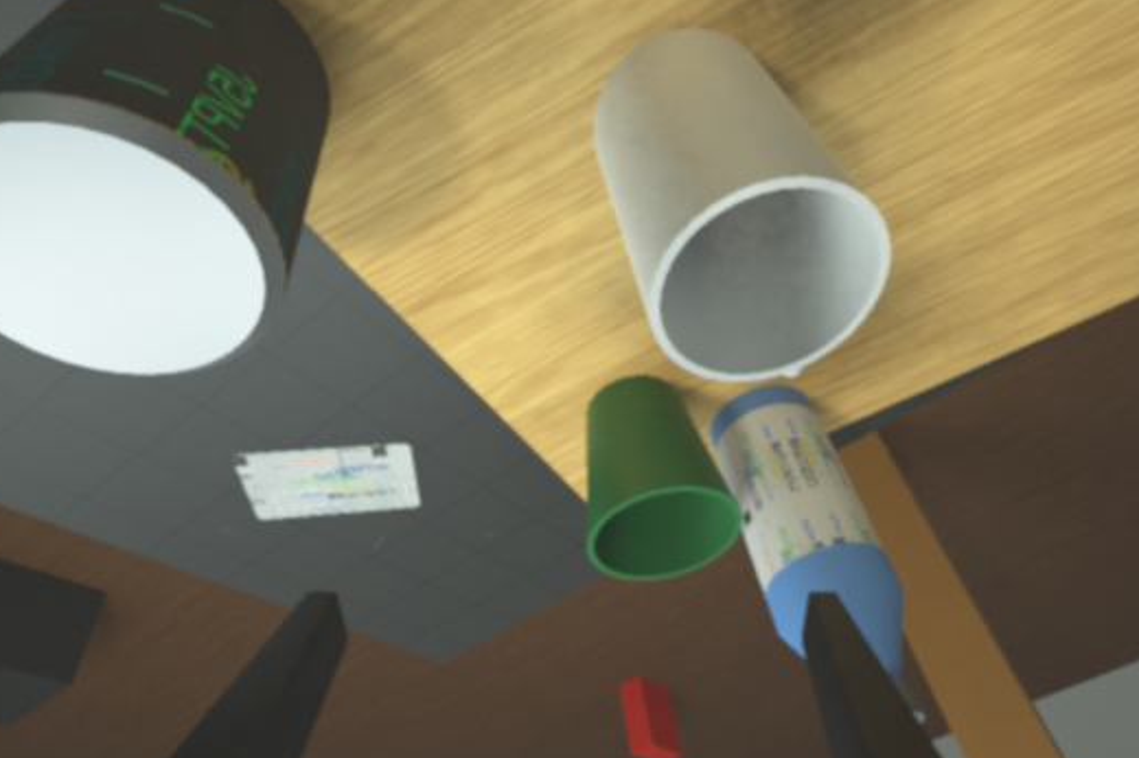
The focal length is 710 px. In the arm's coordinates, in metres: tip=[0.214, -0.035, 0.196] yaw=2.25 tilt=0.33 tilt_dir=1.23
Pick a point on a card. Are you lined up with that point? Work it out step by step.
Card: at (329, 480)
Where the gripper would land: (511, 160)
Error right in the picture ≈ -0.115 m
Error up in the picture ≈ -0.174 m
Picture right, in the arm's axes = (cos(yaw), sin(yaw)) = (cos(2.25), sin(2.25)) = (-0.628, 0.778)
Picture up, in the arm's axes = (-sin(yaw), cos(yaw)) = (-0.778, -0.628)
Move = error right × picture right + error up × picture up = -0.115 × (-0.628, 0.778) + (-0.174) × (-0.778, -0.628) = (0.208, 0.020) m
Target = tip + move = (0.214, -0.035) + (0.208, 0.020) = (0.422, -0.015) m
Distance to move = √(0.208² + 0.020²) = 0.209 m
Lined up (within 0.02 m)? 0.209 ≥ 0.02, so no
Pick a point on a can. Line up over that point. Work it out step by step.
Can: at (134, 169)
Where the gripper would land: (511, 160)
Error right in the picture ≈ -0.078 m
Error up in the picture ≈ 0.059 m
Picture right, in the arm's axes = (cos(yaw), sin(yaw)) = (cos(2.25), sin(2.25)) = (-0.628, 0.778)
Picture up, in the arm's axes = (-sin(yaw), cos(yaw)) = (-0.778, -0.628)
Move = error right × picture right + error up × picture up = -0.078 × (-0.628, 0.778) + 0.059 × (-0.778, -0.628) = (0.003, -0.098) m
Target = tip + move = (0.214, -0.035) + (0.003, -0.098) = (0.217, -0.133) m
Distance to move = √(0.003² + (-0.098)²) = 0.098 m
Lined up before moving (within 0.02 m)? 0.098 ≥ 0.02, so no
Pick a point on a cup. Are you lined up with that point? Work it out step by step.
Cup: at (642, 463)
Where the gripper would land: (511, 160)
Error right in the picture ≈ 0.042 m
Error up in the picture ≈ -0.115 m
Picture right, in the arm's axes = (cos(yaw), sin(yaw)) = (cos(2.25), sin(2.25)) = (-0.628, 0.778)
Picture up, in the arm's axes = (-sin(yaw), cos(yaw)) = (-0.778, -0.628)
Move = error right × picture right + error up × picture up = 0.042 × (-0.628, 0.778) + (-0.115) × (-0.778, -0.628) = (0.063, 0.105) m
Target = tip + move = (0.214, -0.035) + (0.063, 0.105) = (0.277, 0.070) m
Distance to move = √(0.063² + 0.105²) = 0.122 m
Lined up (within 0.02 m)? 0.122 ≥ 0.02, so no
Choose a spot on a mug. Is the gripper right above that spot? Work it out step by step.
Mug: at (761, 253)
Where the gripper would land: (511, 160)
Error right in the picture ≈ 0.086 m
Error up in the picture ≈ -0.017 m
Picture right, in the arm's axes = (cos(yaw), sin(yaw)) = (cos(2.25), sin(2.25)) = (-0.628, 0.778)
Picture up, in the arm's axes = (-sin(yaw), cos(yaw)) = (-0.778, -0.628)
Move = error right × picture right + error up × picture up = 0.086 × (-0.628, 0.778) + (-0.017) × (-0.778, -0.628) = (-0.041, 0.078) m
Target = tip + move = (0.214, -0.035) + (-0.041, 0.078) = (0.173, 0.043) m
Distance to move = √((-0.041)² + 0.078²) = 0.088 m
Lined up (within 0.02 m)? 0.088 ≥ 0.02, so no
